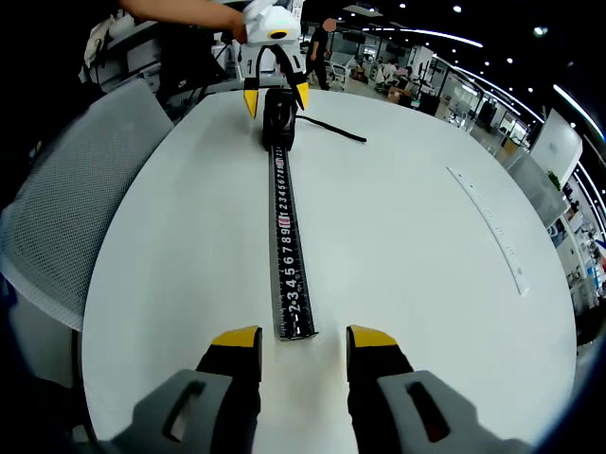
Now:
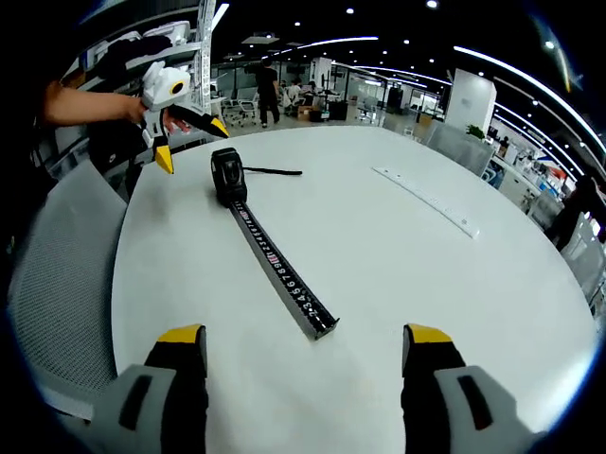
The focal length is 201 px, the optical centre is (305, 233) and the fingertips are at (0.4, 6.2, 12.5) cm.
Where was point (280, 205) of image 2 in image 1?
[326, 164]
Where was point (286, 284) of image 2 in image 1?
[282, 258]
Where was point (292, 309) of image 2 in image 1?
[273, 292]
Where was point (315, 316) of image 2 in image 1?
[294, 313]
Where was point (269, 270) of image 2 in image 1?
[272, 234]
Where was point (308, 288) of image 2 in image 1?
[304, 273]
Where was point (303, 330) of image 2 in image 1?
[274, 322]
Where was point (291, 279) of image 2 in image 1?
[291, 254]
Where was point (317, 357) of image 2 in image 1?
[280, 359]
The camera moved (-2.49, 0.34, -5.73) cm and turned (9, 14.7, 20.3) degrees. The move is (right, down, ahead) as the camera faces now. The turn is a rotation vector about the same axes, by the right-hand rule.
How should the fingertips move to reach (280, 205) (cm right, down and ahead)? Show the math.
Same point in image 1: (326, 164)
Lens distortion: small
With the camera's turn undone = (326, 164) rotated by (-9, -14.7, -20.3) degrees = (256, 202)
Disparity in x = 256 - 280 = -24 px
Pixels from centre = 256 - 305 = -49 px
Depth = (focal length · move right - pixels from centre · move ahead) / disparity = (201 · (-2.49) - (-49) · (-5.73)) / (-24) = (-500.49 - 280.77) / (-24) = -781.26 / (-24) = 32.6 cm
Right of the camera = (x - centre x) · depth / focal length = (280 - 305) · 32.6 / 201 = -4.1 cm
Down from the camera = (y - centre y) · depth / focal length = (205 - 233) · 32.6 / 201 = -4.5 cm
From the fingertips = (right, down, depth) - fingertips = (-4.1, -4.5, 32.6) - (0.4, 6.2, 12.5) = (-4.5, -10.7, 20.1) cm
Between the fingers? no
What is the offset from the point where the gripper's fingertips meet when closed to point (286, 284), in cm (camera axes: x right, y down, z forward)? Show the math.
Same point in image 1: (282, 258)
Lens distortion: small
With the camera's turn undone = (282, 258) rotated by (-9, -14.7, -20.3) degrees = (243, 310)
Disparity in x = 243 - 286 = -43 px
Pixels from centre = 243 - 305 = -62 px
Depth = (focal length · move right - pixels from centre · move ahead) / disparity = (201 · (-2.49) - (-62) · (-5.73)) / (-43) = (-500.49 - 355.26) / (-43) = -855.75 / (-43) = 19.9 cm
Right of the camera = (x - centre x) · depth / focal length = (286 - 305) · 19.9 / 201 = -1.9 cm
Down from the camera = (y - centre y) · depth / focal length = (284 - 233) · 19.9 / 201 = 5.0 cm
From the fingertips = (right, down, depth) - fingertips = (-1.9, 5.0, 19.9) - (0.4, 6.2, 12.5) = (-2.3, -1.2, 7.4) cm
Between the fingers? no
